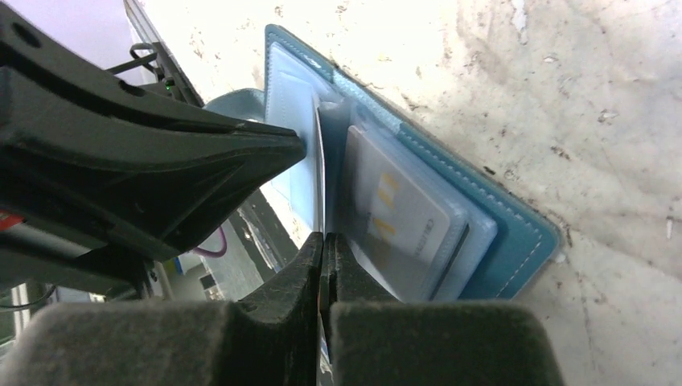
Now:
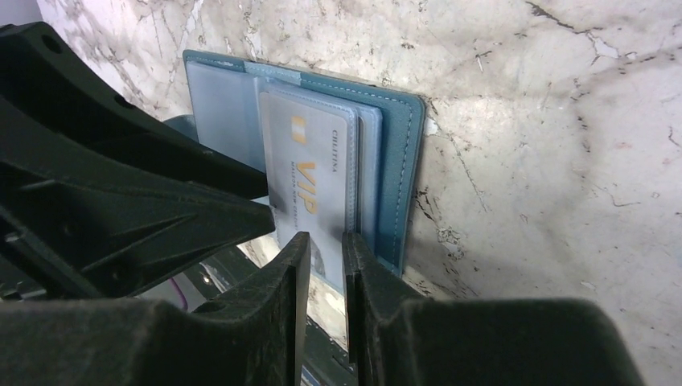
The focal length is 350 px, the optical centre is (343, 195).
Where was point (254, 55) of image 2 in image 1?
[340, 59]
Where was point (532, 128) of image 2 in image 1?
out of view
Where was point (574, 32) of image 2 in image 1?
out of view
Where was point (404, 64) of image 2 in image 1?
[546, 171]
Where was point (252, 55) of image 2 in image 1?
[337, 57]
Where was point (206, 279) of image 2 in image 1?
[247, 235]
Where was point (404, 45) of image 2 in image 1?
[555, 149]
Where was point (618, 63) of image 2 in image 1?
out of view
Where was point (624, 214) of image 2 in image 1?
out of view
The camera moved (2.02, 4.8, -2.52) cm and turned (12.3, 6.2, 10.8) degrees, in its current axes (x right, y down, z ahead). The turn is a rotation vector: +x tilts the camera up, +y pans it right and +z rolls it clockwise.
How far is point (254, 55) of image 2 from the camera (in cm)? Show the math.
Same point in image 1: (340, 59)
Lens distortion: small
With the camera's turn undone = (340, 59) rotated by (-12.3, -6.2, -10.8) degrees = (286, 145)
Parallax in y = 145 − 55 = 90 px
Pixels from centre = 145 − 195 = -50 px
Depth = (focal length × move down − pixels from centre × move ahead) ÷ parallax = (350 × 4.8 − (-50) × (-2.52)) ÷ 90 = (1680 − 126) ÷ 90 = 1554 ÷ 90 = 17.3 cm
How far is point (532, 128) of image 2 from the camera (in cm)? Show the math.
Same point in image 1: out of view, so can't triangulate
Estimated depth ≈ 9.6 cm
